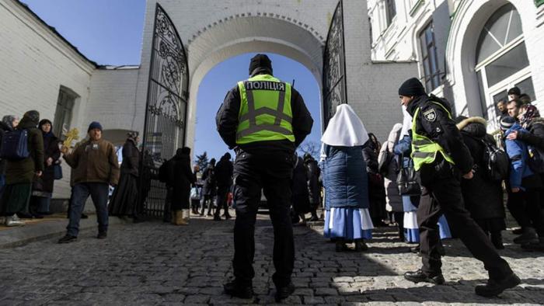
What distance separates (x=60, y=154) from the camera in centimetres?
630

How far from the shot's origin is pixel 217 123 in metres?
2.60

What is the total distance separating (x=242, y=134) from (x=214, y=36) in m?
9.29

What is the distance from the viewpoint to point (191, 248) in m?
4.21

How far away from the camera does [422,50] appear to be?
1180cm

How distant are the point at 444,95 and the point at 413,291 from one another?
30.3ft

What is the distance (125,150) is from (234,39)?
643 cm

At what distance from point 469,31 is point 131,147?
9.81m

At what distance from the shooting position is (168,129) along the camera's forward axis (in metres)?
8.98

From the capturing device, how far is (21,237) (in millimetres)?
4195

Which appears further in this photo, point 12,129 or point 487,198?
point 12,129

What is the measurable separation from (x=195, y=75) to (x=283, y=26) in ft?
12.0

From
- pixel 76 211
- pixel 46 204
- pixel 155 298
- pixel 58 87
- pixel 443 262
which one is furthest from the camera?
pixel 58 87

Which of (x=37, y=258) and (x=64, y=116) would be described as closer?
(x=37, y=258)

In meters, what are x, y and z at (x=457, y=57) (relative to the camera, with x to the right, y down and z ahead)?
(5.67, -2.94, 9.45)

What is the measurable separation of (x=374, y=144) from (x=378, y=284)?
329 cm

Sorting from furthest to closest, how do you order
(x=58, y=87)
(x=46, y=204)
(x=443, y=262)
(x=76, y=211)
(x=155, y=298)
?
(x=58, y=87) > (x=46, y=204) > (x=76, y=211) > (x=443, y=262) > (x=155, y=298)

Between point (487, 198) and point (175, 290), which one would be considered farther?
point (487, 198)

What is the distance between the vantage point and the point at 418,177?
2.80m

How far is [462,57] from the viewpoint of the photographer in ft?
30.6

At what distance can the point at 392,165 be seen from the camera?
4641 millimetres

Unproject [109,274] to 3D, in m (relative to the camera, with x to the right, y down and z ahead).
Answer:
(-1.52, 1.14, 2.90)

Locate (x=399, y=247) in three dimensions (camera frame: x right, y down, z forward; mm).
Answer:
(1754, 1304, 4262)
